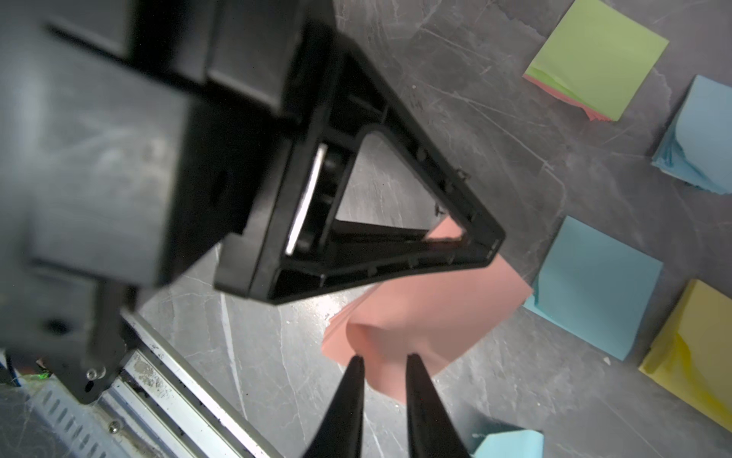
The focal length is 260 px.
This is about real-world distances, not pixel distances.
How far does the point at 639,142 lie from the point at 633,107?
0.026 m

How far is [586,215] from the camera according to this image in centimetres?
20.2

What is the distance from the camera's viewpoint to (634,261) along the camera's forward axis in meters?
0.197

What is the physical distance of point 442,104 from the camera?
0.711ft

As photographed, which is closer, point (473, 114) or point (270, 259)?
point (270, 259)

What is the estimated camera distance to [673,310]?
192 millimetres

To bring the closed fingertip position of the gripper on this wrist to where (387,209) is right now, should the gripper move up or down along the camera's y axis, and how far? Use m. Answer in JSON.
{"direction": "up", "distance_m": 0.061}

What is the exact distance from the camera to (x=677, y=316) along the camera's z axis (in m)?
0.187

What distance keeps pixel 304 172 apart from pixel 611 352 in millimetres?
256

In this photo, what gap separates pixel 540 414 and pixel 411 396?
0.637 ft

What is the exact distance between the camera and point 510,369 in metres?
0.206

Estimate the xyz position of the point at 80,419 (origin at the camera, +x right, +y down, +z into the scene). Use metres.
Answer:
(-0.285, 0.175, 0.247)

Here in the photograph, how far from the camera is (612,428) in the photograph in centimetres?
19.7

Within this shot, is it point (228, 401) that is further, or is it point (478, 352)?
point (228, 401)

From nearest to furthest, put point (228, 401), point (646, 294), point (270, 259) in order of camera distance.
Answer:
point (270, 259) → point (646, 294) → point (228, 401)

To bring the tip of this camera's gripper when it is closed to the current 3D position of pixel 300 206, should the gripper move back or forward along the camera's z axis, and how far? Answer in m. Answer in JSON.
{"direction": "back", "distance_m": 0.032}

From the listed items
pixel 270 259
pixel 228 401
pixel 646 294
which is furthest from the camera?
pixel 228 401

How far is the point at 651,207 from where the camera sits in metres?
0.197

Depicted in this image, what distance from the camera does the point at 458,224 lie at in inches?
3.59

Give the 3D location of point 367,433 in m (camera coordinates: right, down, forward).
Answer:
(-0.009, 0.165, 0.216)

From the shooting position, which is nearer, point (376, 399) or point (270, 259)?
point (270, 259)

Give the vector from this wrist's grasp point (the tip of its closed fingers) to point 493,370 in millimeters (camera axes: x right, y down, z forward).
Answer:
(92, 60, 112)

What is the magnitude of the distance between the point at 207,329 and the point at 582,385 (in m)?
0.319

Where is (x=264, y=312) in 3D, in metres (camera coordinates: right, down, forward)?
(-0.102, 0.074, 0.230)

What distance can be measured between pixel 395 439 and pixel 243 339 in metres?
0.155

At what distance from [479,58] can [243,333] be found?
0.995 feet

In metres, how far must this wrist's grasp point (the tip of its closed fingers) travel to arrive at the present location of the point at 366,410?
0.156
